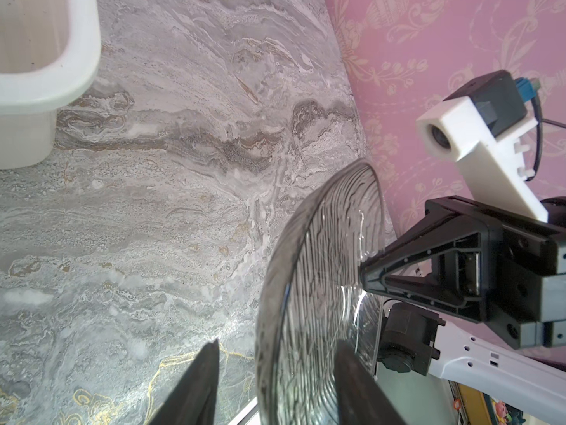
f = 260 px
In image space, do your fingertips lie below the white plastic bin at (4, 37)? Yes
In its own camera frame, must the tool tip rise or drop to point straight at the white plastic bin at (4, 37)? Up
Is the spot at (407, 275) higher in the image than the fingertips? Yes
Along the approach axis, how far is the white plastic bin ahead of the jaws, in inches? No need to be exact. Around 9 inches
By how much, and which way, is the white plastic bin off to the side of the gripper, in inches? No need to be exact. Left by 10 inches
